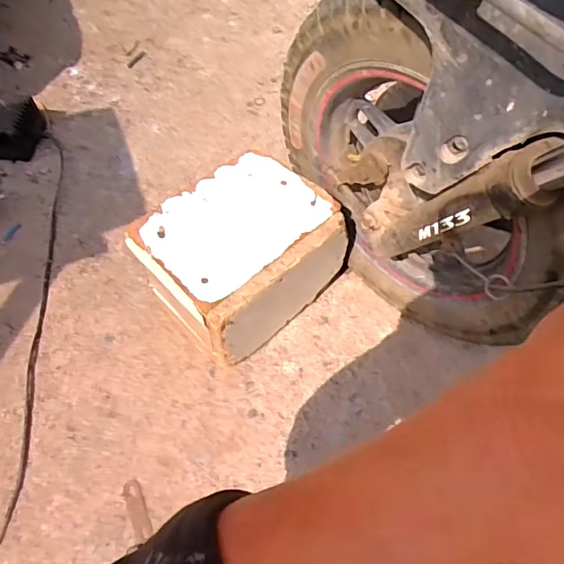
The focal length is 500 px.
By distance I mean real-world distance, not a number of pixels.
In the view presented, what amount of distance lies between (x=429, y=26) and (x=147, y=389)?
18.67 inches

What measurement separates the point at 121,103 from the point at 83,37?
212 mm

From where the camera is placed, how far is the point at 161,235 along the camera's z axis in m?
0.536

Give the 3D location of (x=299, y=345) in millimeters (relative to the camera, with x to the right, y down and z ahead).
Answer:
(22, 81, 629)

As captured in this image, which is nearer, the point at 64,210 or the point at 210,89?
the point at 64,210

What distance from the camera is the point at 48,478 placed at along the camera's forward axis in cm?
53.7

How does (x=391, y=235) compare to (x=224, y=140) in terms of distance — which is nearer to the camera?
(x=391, y=235)

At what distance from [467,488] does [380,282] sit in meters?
0.529

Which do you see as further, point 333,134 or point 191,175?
point 191,175

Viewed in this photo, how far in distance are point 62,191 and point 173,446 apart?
430mm

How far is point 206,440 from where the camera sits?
0.557 meters

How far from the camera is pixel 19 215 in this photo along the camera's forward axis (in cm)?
72.9

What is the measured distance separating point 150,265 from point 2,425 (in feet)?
0.829

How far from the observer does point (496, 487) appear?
110 millimetres

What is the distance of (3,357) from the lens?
0.610 m

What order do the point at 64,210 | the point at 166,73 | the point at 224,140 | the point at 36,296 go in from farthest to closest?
the point at 166,73 > the point at 224,140 > the point at 64,210 > the point at 36,296

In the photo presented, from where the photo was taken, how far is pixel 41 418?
22.51 inches

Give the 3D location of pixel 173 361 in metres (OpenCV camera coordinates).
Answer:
(-0.134, 0.099, 0.612)

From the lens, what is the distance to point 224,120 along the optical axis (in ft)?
2.758

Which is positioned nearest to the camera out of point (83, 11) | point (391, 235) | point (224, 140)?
point (391, 235)

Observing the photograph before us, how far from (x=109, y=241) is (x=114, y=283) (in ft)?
0.225

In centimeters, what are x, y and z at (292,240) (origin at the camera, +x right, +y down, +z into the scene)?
(1.2, -4.6, 55.0)

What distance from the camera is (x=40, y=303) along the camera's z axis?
64.8cm
